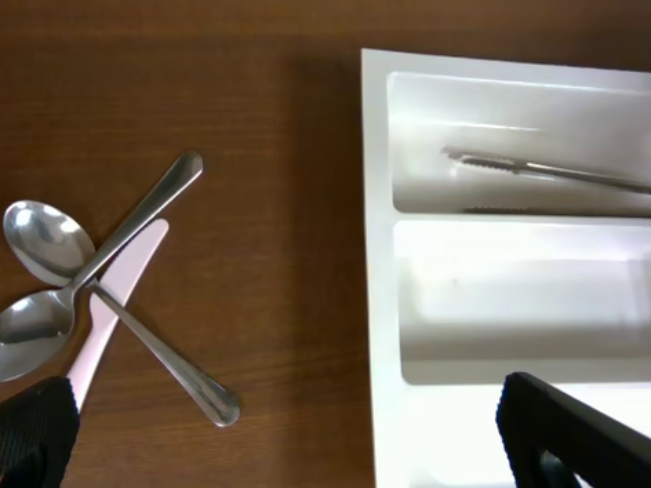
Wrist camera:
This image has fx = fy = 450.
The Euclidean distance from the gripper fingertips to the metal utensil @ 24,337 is 9.2 in.
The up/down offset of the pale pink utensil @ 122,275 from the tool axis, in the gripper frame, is 3.0 in down.
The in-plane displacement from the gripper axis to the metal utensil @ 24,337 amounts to 6.3 in left and 3.8 in down.
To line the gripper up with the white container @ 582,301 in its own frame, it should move 8.4 in right and 4.4 in down.
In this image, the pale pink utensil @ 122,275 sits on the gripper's left.
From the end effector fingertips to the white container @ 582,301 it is 12.4 in.
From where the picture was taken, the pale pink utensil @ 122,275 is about 11.5 in away.
